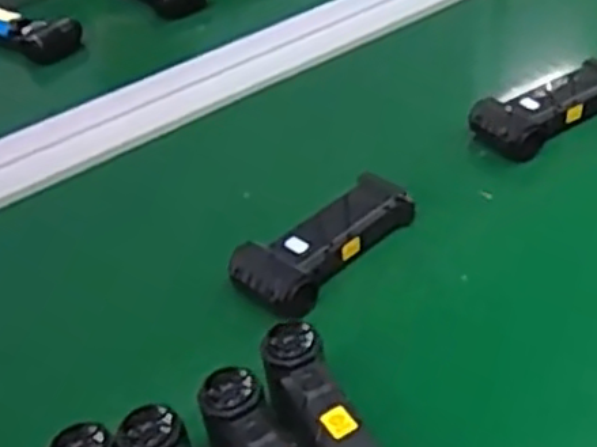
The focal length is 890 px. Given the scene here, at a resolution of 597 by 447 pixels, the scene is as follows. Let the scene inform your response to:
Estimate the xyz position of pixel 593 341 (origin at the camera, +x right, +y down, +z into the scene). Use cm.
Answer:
(20.2, 8.1, 59.7)

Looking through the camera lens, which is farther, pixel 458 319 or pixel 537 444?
pixel 458 319

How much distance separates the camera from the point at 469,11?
157.6 cm

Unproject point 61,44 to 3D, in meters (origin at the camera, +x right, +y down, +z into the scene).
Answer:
(-0.287, -0.219, 1.095)

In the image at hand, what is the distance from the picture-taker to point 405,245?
28.10 inches

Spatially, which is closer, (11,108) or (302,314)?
(302,314)

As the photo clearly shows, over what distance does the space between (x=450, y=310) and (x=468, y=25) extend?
42.42 inches

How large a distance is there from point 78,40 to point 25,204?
0.283 meters

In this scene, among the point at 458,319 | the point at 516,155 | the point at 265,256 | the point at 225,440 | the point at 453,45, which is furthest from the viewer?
the point at 453,45

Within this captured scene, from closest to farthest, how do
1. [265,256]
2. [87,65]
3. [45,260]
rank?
[265,256]
[45,260]
[87,65]

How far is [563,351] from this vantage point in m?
0.593

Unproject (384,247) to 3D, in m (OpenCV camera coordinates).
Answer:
(0.070, 0.020, 0.715)

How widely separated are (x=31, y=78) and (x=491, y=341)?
0.716m

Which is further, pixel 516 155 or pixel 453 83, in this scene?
pixel 453 83

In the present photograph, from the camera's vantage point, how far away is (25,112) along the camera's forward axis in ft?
3.569

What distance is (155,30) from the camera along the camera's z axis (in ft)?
3.732

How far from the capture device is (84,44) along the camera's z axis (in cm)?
111.0

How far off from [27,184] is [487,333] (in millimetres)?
514

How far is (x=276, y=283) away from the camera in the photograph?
2.222 ft

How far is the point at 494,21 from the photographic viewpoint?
1.690 meters

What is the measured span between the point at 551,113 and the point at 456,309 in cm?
25.5

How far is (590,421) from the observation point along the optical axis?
0.555 m

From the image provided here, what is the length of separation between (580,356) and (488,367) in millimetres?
63
